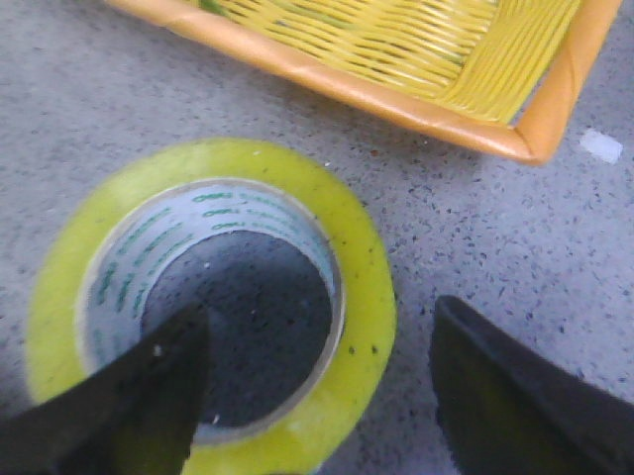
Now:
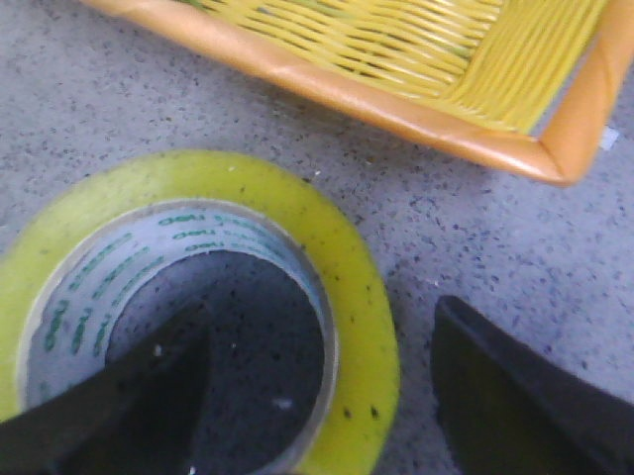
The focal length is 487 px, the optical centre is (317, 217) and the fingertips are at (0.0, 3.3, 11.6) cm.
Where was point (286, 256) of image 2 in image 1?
[300, 229]
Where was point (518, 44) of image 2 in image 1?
[503, 50]
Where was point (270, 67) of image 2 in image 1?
[289, 68]
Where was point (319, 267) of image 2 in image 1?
[329, 233]
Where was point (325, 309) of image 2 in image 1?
[333, 268]
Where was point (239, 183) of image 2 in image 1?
[262, 165]
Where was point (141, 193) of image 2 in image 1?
[180, 172]
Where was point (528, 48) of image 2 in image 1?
[511, 54]
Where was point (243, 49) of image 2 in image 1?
[264, 53]
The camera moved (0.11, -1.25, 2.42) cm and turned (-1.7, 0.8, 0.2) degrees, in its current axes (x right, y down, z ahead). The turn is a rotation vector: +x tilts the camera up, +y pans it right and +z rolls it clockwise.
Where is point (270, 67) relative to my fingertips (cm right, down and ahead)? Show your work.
Match in image 1: (289, 68)
Lens distortion: small
With the camera's turn undone = (289, 68) rotated by (1.7, -0.8, -0.2) degrees = (281, 52)
Shift in y = 52 − 67 = -15 px
Pixels from centre = 52 − 217 = -165 px
Depth = (focal length × move down − pixels from centre × move ahead) / shift = (487 × (-1.25) − (-165) × 2.42) / (-15) = (-608.75 − (-399.3)) / (-15) = -209.45 / (-15) = 14.0 cm
Right of the camera = (x − centre x) × depth / focal length = (270 − 317) × 14.0 / 487 = -1.4 cm
Down from the camera = (y − centre y) × depth / focal length = (67 − 217) × 14.0 / 487 = -4.3 cm
Offset = (right, down, depth) − fingertips = (-1.4, -4.3, 14.0) − (0.0, 3.3, 11.6) = (-1.4, -7.6, 2.4) cm
Would closing now pinch that exact spot? no
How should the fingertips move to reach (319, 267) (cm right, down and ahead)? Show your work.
Match in image 1: (329, 233)
Lens distortion: small
With the camera's turn undone = (329, 233) rotated by (1.7, -0.8, -0.2) degrees = (322, 219)
Shift in y = 219 − 267 = -48 px
Pixels from centre = 219 − 217 = 2 px
Depth = (focal length × move down − pixels from centre × move ahead) / shift = (487 × (-1.25) − 2 × 2.42) / (-48) = (-608.75 − 4.84) / (-48) = -613.59 / (-48) = 12.8 cm
Right of the camera = (x − centre x) × depth / focal length = (319 − 317) × 12.8 / 487 = 0.1 cm
Down from the camera = (y − centre y) × depth / focal length = (267 − 217) × 12.8 / 487 = 1.3 cm
Offset = (right, down, depth) − fingertips = (0.1, 1.3, 12.8) − (0.0, 3.3, 11.6) = (0.1, -2.0, 1.2) cm
Would closing now pinch that exact spot? no
